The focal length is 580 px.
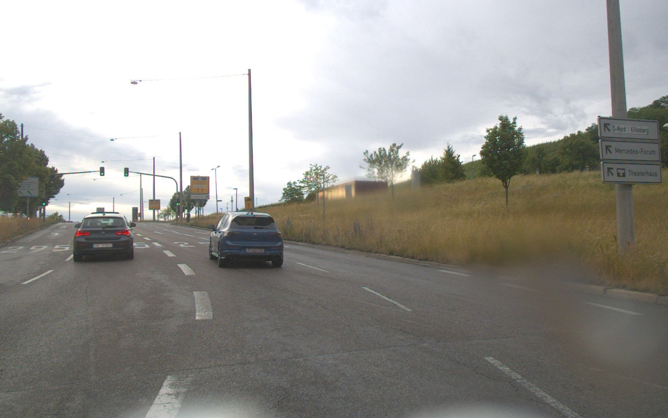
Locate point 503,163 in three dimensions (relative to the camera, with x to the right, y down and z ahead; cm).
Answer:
(955, -247, 3290)

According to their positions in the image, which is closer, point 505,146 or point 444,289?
point 444,289

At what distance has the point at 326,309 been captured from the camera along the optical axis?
8.97 m

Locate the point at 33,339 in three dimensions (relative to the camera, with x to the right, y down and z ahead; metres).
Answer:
(-3.73, 1.54, 7.27)

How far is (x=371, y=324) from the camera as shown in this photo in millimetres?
7769

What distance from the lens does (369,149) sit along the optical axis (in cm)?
4396

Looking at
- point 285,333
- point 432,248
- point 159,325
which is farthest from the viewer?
point 432,248

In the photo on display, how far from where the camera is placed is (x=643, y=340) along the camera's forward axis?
7.08 m

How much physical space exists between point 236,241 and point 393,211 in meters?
29.8

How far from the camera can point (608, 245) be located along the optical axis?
14.7m

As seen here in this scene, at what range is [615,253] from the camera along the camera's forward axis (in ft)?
42.8

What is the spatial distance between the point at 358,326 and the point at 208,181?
186 feet

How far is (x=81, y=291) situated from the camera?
1138cm

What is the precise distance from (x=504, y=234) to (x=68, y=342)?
51.7 ft

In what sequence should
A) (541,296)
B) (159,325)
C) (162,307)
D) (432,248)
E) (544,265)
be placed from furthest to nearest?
(432,248)
(544,265)
(541,296)
(162,307)
(159,325)

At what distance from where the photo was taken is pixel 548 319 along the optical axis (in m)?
8.46

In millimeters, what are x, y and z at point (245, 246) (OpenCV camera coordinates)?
(-2236, 894, 14728)

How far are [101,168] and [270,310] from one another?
227 ft

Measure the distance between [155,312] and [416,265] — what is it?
392 inches

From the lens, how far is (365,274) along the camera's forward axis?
1426cm

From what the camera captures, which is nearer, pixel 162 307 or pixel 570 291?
pixel 162 307

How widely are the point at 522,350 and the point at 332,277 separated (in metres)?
7.48

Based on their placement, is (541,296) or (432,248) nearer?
(541,296)
